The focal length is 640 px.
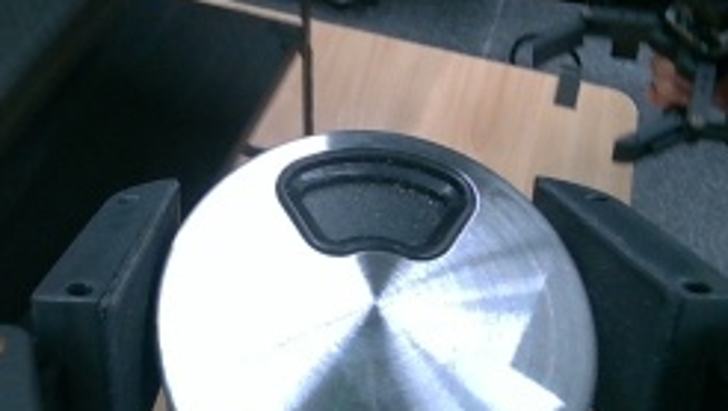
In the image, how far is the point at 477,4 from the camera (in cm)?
182.1

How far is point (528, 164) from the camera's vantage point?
684 mm

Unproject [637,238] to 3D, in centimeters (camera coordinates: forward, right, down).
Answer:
(9.5, 3.8, 0.4)

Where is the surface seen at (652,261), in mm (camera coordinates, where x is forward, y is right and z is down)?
(89, 37, 7)

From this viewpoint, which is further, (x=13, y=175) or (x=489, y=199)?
(x=13, y=175)

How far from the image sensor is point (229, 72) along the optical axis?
1.558ft

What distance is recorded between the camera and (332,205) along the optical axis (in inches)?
3.67

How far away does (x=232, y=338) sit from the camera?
79mm

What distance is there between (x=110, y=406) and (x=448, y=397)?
0.132 feet

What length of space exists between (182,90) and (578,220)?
0.41 meters

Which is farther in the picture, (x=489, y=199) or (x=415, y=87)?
(x=415, y=87)

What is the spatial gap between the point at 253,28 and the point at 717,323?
472 millimetres

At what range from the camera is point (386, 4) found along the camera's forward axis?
1.80m

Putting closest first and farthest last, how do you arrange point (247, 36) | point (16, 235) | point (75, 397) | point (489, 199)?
point (75, 397) → point (489, 199) → point (16, 235) → point (247, 36)

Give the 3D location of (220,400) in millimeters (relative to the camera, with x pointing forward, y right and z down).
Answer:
(75, -17, 23)

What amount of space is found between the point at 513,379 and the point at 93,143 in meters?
0.41

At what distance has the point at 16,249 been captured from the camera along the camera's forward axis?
37.6 centimetres

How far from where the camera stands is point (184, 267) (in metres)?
0.08

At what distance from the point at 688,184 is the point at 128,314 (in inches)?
63.57

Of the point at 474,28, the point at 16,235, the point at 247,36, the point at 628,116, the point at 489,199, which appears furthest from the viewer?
the point at 474,28

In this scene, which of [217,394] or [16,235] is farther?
[16,235]

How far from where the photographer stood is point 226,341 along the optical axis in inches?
3.10
